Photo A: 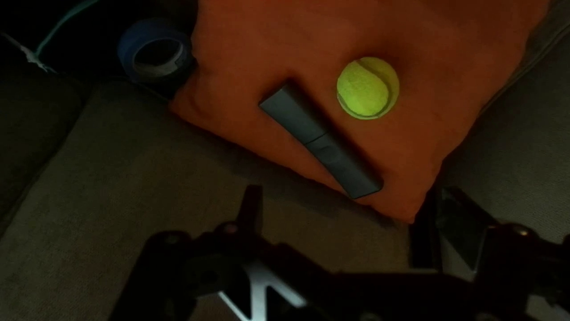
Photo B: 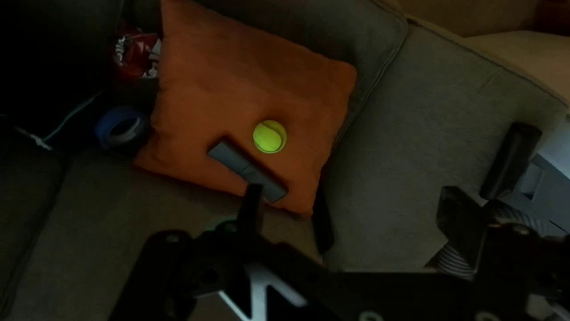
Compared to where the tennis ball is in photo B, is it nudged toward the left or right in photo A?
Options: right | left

right

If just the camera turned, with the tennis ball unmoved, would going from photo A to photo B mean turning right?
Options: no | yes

yes

